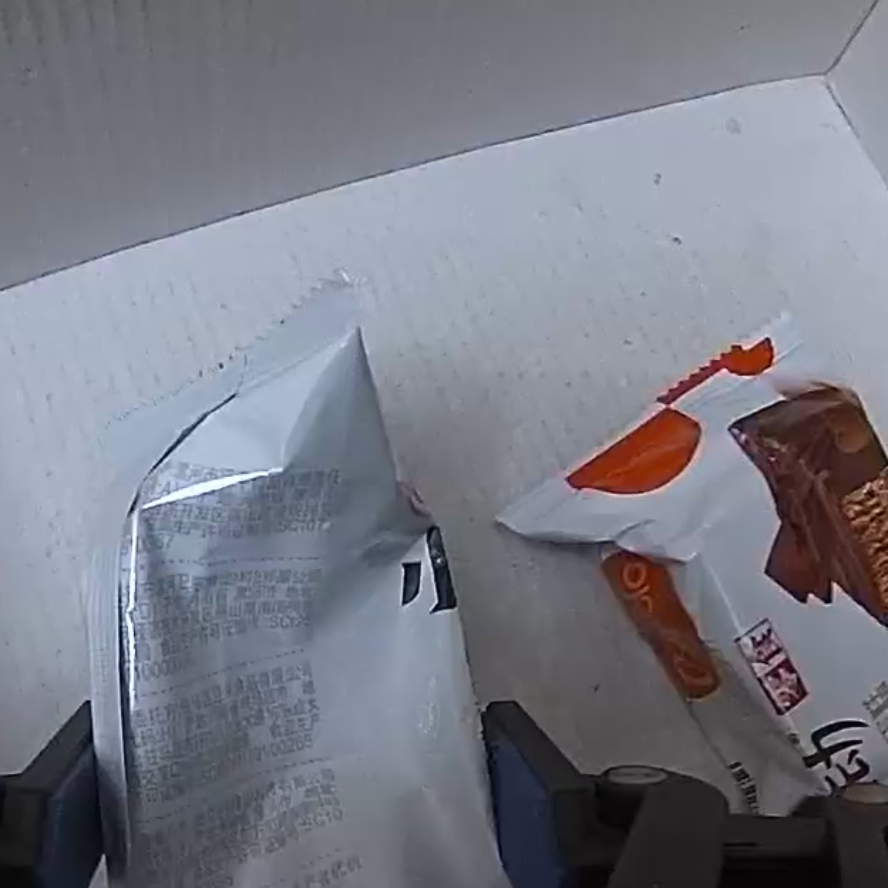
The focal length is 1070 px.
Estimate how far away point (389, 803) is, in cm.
12.8
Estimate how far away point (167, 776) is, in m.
0.126
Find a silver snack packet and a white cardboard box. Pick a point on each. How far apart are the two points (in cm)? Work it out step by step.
Silver snack packet: at (286, 602), depth ≈ 13.1 cm
White cardboard box: at (170, 20), depth ≈ 15.5 cm
Gap in the image plane ≈ 8.8 cm
Depth gap = 15.5 - 13.1 = 2.4 cm
Distance = √(gap in the image plane² + depth gap²) = √(8.8² + 2.4²) = 9.1 cm
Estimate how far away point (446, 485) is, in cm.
20.0
